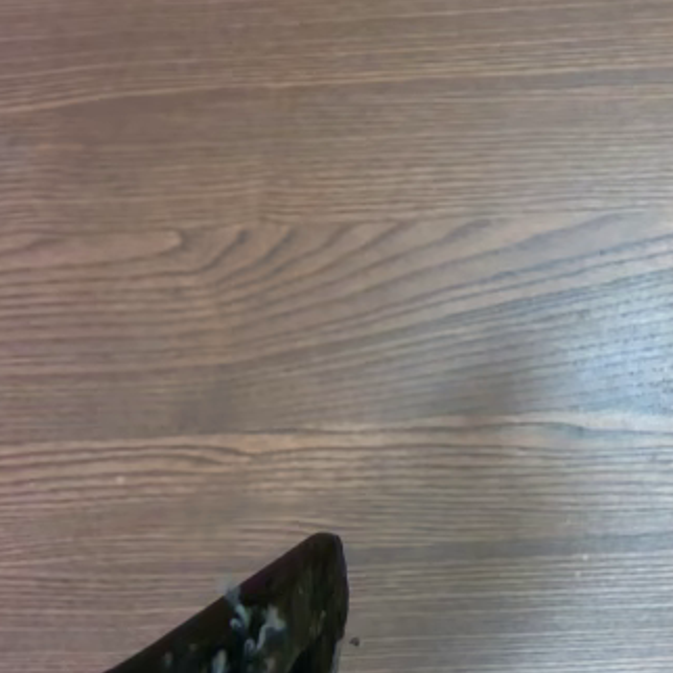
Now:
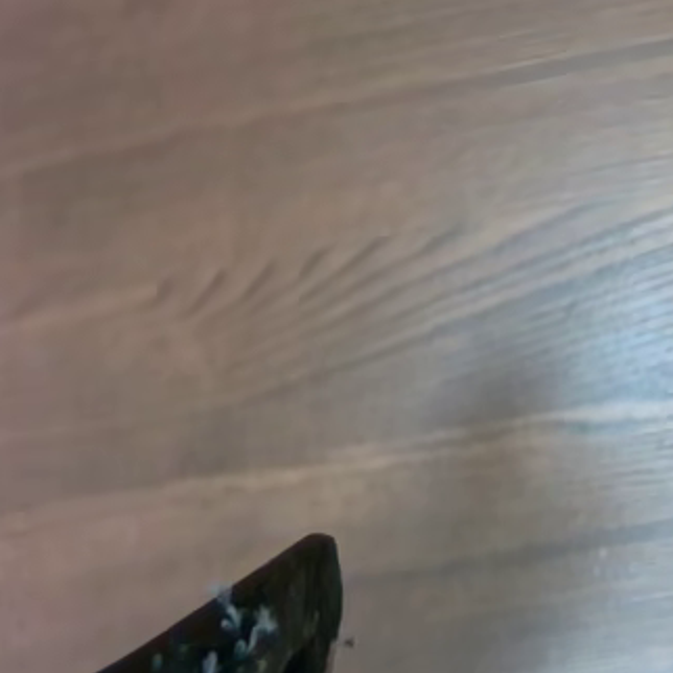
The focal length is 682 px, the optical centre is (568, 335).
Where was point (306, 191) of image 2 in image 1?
[338, 164]
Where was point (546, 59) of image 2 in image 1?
[590, 69]
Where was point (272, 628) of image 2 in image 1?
on the gripper
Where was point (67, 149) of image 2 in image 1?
[107, 91]
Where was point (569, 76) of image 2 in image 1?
[611, 88]
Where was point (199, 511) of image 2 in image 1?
[190, 466]
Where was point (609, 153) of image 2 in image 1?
[640, 168]
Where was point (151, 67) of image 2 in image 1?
[201, 23]
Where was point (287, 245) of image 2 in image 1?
[313, 215]
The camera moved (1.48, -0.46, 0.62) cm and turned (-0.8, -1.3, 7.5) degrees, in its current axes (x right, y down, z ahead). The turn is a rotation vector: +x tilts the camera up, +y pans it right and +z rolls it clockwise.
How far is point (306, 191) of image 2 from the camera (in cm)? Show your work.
Match in image 1: (338, 164)
Lens distortion: small
With the camera's turn undone = (338, 164) rotated by (0.8, 1.3, -7.5) degrees = (334, 186)
Parallax in x = 334 − 306 = 28 px
Pixels from centre = 334 − 568 = -234 px
Depth = (focal length × move right − pixels from centre × move ahead) / parallax = (682 × 1.48 − (-234) × 0.62) / 28 = (1009.36 − (-145.08)) / 28 = 1154.44 / 28 = 41.2 cm
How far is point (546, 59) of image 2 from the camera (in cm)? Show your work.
Match in image 1: (590, 69)
Lens distortion: small
With the camera's turn undone = (590, 69) rotated by (0.8, 1.3, -7.5) degrees = (570, 56)
Parallax in x = 570 − 546 = 24 px
Pixels from centre = 570 − 568 = 2 px
Depth = (focal length × move right − pixels from centre × move ahead) / parallax = (682 × 1.48 − 2 × 0.62) / 24 = (1009.36 − 1.24) / 24 = 1008.12 / 24 = 42.0 cm
